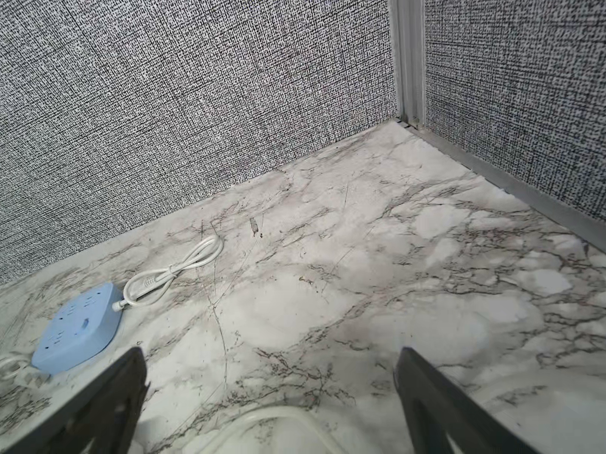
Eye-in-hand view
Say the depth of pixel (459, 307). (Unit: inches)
9.0 in
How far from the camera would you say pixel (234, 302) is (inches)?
11.8 in
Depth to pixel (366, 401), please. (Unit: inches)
7.8 in
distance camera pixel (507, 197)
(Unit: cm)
29.6 cm
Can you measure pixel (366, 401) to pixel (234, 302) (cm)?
16.8 cm
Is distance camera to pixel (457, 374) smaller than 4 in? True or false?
false
